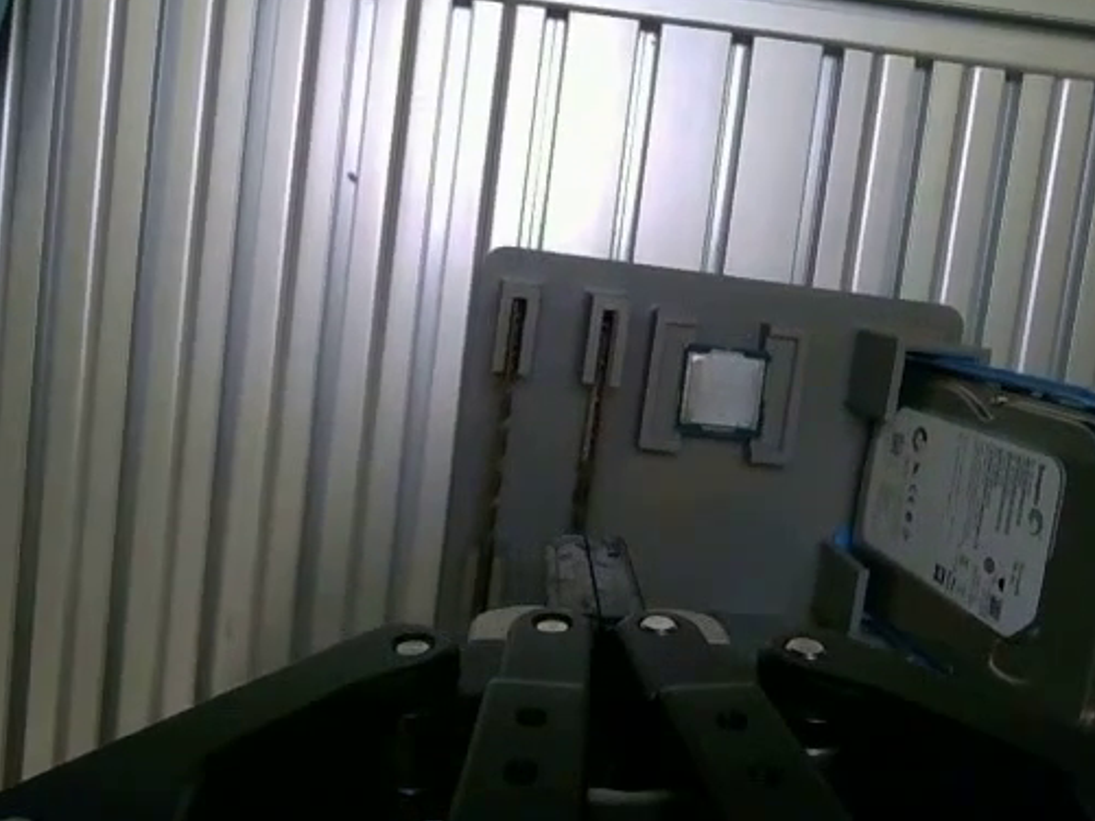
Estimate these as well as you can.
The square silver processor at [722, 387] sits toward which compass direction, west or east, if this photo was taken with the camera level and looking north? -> East.
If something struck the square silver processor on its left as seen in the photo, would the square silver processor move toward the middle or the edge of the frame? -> The edge.
